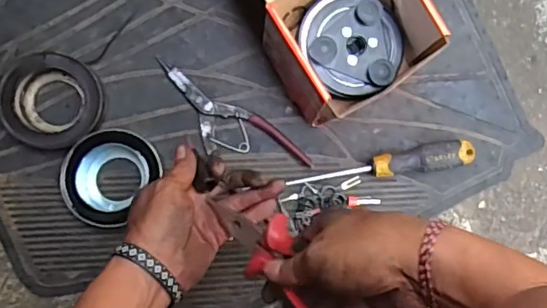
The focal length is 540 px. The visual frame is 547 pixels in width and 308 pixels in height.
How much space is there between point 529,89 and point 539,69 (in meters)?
0.028

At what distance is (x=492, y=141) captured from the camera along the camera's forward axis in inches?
23.75

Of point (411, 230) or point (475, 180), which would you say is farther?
point (475, 180)

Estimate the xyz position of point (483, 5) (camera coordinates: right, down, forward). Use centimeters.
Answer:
(24.6, -17.4, 60.8)

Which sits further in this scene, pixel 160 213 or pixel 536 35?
pixel 536 35

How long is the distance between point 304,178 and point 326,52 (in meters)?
0.139

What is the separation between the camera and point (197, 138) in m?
0.583

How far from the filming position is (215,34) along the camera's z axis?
59.1 centimetres

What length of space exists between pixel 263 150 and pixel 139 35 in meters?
0.178

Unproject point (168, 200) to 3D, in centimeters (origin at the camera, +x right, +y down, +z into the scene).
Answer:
(-8.1, 3.6, 43.8)

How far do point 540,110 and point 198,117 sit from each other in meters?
0.395

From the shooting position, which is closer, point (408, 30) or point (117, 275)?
point (117, 275)

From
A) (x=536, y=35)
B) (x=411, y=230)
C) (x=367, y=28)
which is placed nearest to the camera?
(x=411, y=230)

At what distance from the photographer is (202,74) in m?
0.587

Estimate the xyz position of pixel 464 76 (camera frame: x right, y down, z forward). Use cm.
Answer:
(21.8, -8.9, 59.7)

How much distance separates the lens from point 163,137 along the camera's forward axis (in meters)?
0.591

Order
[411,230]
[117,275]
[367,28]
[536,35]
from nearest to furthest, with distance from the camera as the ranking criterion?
[411,230], [117,275], [367,28], [536,35]

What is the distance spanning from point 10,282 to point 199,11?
13.16 inches

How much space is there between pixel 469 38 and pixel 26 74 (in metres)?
0.471

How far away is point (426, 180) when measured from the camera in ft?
1.973

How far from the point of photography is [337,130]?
1.937 ft

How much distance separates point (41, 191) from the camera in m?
0.582

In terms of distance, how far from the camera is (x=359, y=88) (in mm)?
558
